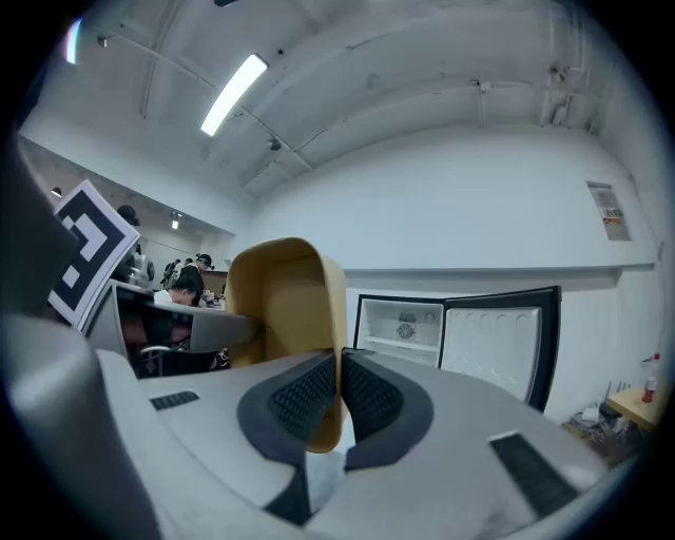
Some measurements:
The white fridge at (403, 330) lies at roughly 81.4 cm from the camera.
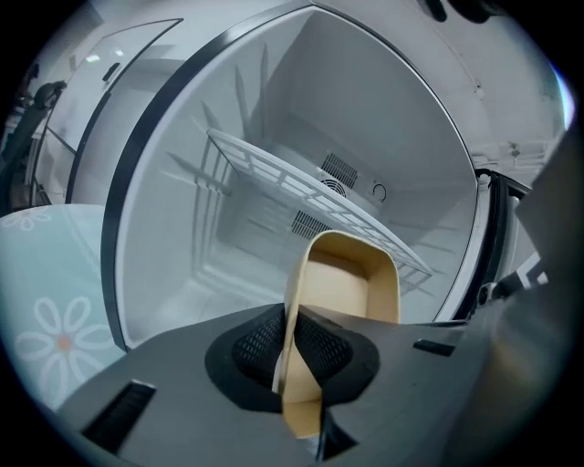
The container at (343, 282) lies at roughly 14.5 cm from the camera.
